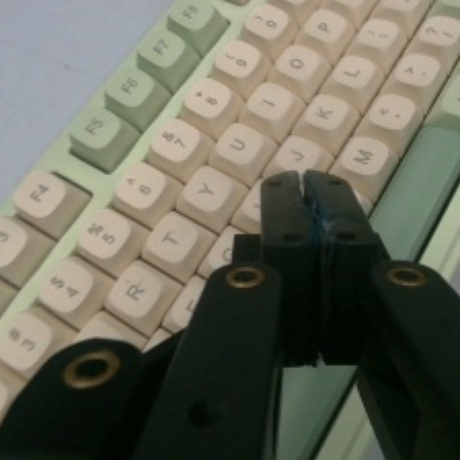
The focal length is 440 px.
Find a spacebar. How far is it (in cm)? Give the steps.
Pixel: (405, 214)
Opposite edges: (393, 178), (442, 204)
Apparent size = √((442 − 393)² + (204 − 178)²) = 55 px
True size ≈ 1.7 cm
Depth = focal length × true size / apparent size = 440 × 1.7 / 55 = 13.6 cm
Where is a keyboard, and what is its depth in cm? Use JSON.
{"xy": [378, 89], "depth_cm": 15.5}
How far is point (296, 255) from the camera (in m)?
0.08
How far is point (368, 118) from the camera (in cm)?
14.6
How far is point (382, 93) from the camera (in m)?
0.15
